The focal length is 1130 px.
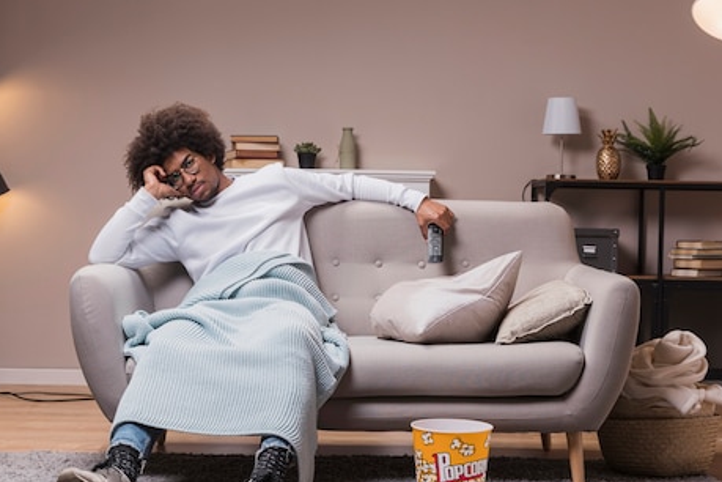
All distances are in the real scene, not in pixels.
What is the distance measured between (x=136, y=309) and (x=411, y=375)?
2.48 ft

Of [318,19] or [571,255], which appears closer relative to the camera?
[571,255]

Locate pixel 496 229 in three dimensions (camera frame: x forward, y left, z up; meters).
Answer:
(3.31, -0.39, 0.03)

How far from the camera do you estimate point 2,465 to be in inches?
115

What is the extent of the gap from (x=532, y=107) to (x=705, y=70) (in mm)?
753

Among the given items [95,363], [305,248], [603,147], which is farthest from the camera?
[603,147]

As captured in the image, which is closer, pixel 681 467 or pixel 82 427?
pixel 681 467

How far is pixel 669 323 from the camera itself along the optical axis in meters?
4.79

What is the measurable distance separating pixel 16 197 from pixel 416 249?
7.19ft

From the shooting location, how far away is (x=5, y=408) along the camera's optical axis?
4.07 m

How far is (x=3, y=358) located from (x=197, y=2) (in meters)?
1.71

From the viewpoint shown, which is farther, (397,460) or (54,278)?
(54,278)

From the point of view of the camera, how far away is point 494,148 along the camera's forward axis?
4.79 m

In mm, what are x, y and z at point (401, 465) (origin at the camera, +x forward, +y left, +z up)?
(3054, -110, -603)

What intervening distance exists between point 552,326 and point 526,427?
26cm

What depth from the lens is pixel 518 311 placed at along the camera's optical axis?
2.92 m

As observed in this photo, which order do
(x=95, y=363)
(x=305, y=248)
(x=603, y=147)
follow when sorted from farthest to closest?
1. (x=603, y=147)
2. (x=305, y=248)
3. (x=95, y=363)

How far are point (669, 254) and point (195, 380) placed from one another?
9.55ft

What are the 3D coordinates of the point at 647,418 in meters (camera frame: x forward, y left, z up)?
(2.98, -0.75, -0.46)

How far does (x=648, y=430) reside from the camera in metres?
2.95

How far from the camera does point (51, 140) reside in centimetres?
476

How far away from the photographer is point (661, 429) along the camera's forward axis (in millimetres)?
2949

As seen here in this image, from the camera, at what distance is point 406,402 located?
9.19ft
